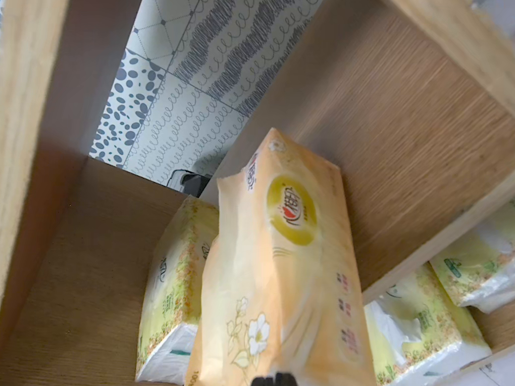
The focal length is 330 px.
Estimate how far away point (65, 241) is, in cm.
31.5
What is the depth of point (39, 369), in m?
0.244
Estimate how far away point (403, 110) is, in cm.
17.8
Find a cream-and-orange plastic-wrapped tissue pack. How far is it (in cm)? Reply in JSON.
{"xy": [282, 301], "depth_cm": 11.4}
